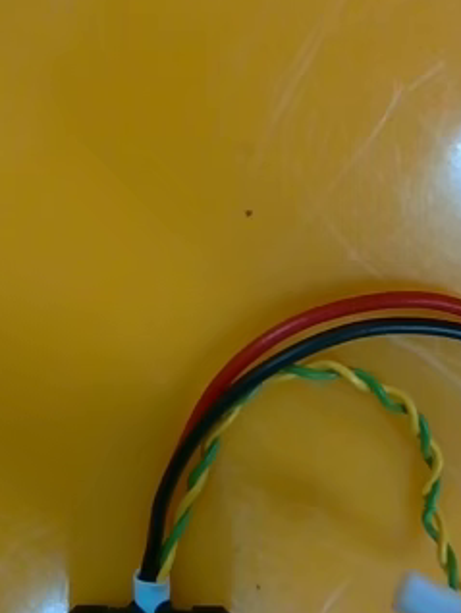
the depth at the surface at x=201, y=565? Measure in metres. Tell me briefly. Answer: Estimated at 0.103 metres.
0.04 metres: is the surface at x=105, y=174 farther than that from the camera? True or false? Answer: true
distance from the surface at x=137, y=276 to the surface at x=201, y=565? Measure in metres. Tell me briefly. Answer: About 0.041 metres, straight-line.
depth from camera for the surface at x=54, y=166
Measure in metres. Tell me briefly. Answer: About 0.084 metres from the camera.
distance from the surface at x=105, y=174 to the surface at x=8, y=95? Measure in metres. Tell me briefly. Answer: approx 0.014 metres
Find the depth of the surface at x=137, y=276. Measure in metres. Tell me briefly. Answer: Its depth is about 0.089 metres.
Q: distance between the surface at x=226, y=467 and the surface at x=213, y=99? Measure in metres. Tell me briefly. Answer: I'd say 0.046 metres.
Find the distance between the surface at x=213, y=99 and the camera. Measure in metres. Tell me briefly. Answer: That's 0.084 metres.
